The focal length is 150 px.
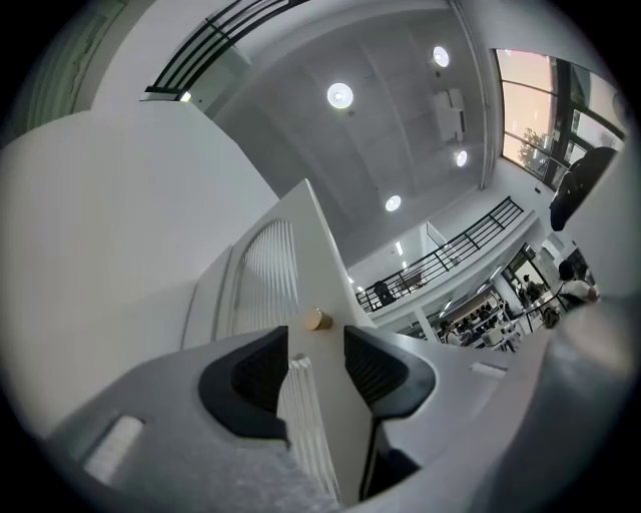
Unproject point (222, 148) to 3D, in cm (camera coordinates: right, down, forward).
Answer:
(-96.5, -105.0, 117.8)

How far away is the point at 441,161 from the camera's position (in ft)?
12.401

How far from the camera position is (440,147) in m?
3.490

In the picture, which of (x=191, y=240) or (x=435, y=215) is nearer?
(x=191, y=240)

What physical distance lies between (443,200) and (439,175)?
109.1 centimetres

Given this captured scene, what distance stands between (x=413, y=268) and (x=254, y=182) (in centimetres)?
517.0

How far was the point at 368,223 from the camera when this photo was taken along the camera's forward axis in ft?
17.848

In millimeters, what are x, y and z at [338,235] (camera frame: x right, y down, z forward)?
(696, -681, 5687)

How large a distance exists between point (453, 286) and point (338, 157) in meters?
4.879

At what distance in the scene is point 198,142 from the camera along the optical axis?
2.872ft

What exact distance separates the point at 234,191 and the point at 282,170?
11.252 feet

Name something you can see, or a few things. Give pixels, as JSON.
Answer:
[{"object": "knob", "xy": [316, 320]}]

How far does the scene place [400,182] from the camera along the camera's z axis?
4.393 meters

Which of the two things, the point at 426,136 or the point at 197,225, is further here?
the point at 426,136

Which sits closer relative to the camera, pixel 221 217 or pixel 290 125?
pixel 221 217

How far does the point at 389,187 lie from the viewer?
4.523 m

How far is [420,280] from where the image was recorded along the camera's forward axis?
4.296 m

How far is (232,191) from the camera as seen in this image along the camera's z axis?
3.288 feet
